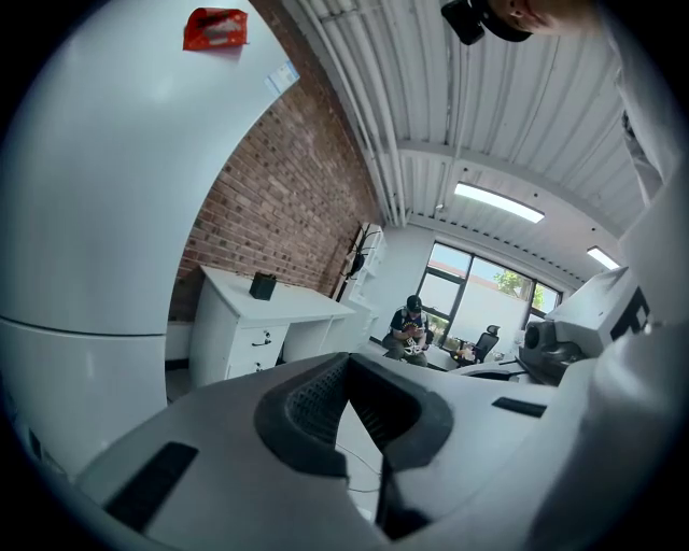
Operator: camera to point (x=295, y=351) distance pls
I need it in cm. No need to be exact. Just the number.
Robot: 138
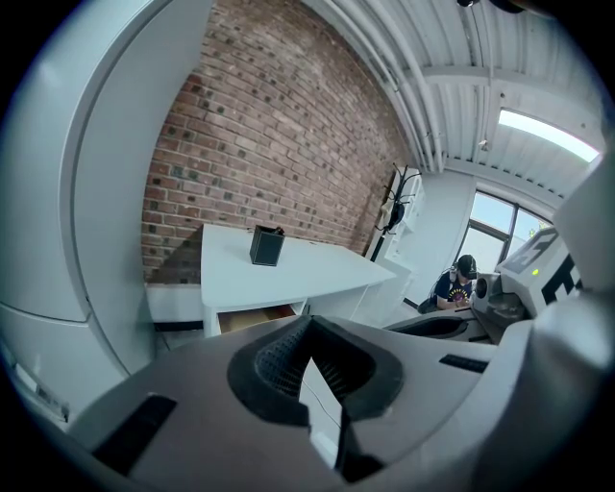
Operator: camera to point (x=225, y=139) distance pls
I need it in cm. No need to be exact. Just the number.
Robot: 57
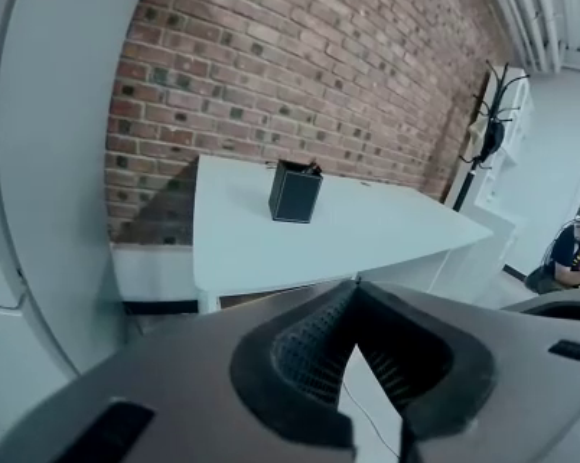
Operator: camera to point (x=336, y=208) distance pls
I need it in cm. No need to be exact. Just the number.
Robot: 65
